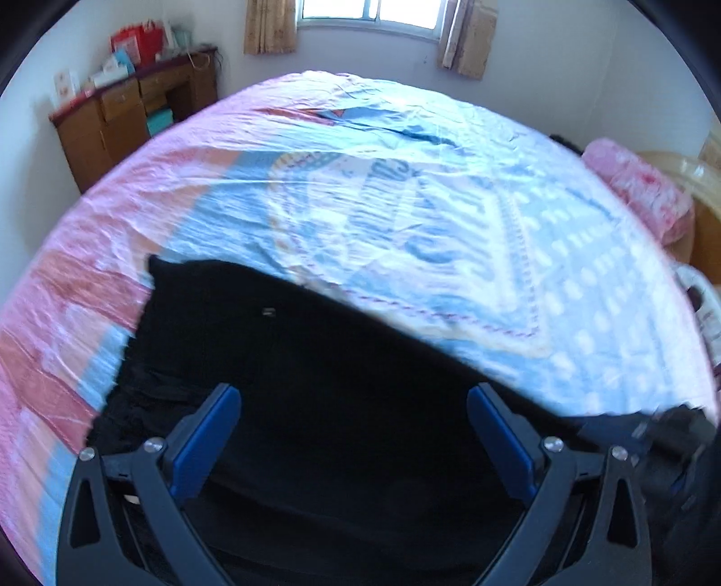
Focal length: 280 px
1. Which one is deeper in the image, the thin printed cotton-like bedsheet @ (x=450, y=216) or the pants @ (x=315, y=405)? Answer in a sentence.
Checking the pants @ (x=315, y=405) against the thin printed cotton-like bedsheet @ (x=450, y=216), the farther from the camera turns out to be the thin printed cotton-like bedsheet.
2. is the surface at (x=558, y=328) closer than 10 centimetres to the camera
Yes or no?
No.
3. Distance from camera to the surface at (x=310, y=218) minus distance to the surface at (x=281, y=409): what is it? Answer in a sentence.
Relative to the camera, the surface at (x=310, y=218) is deeper than the surface at (x=281, y=409) by 11.0 centimetres.
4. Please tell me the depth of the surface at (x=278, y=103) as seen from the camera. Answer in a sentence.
In this image, the depth of the surface at (x=278, y=103) is roughly 50.8 centimetres.
